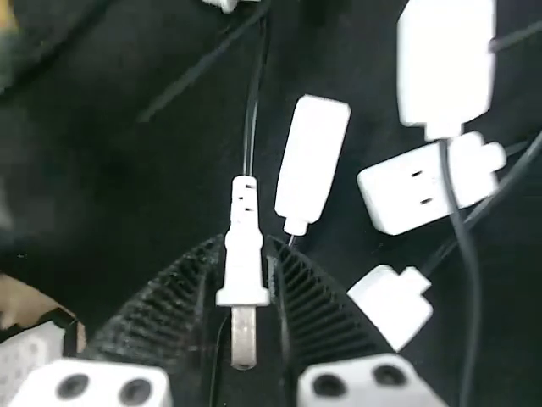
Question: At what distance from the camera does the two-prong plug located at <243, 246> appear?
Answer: The two-prong plug located at <243, 246> sits 12.8 centimetres from the camera.

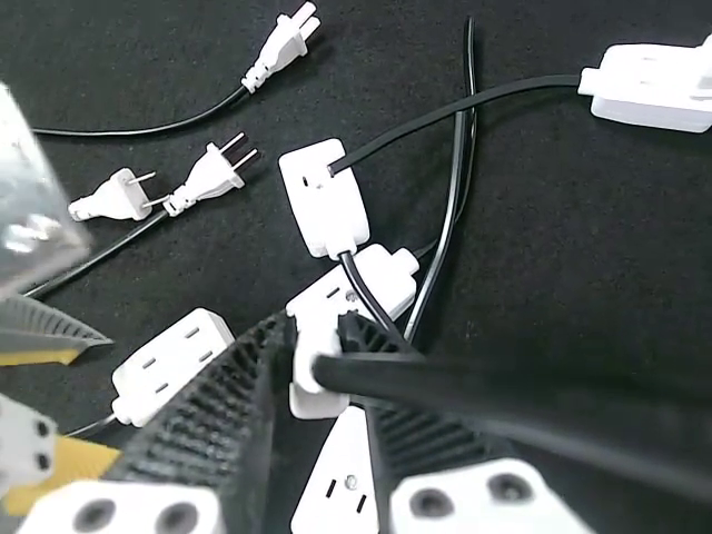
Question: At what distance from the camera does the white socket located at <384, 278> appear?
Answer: The white socket located at <384, 278> sits 20.4 centimetres from the camera.

